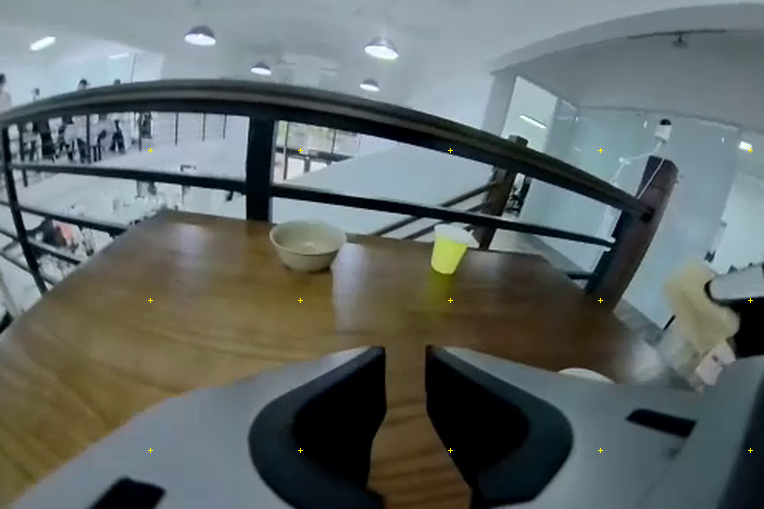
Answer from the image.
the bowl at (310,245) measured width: 11.1 cm
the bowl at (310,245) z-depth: 40.9 cm
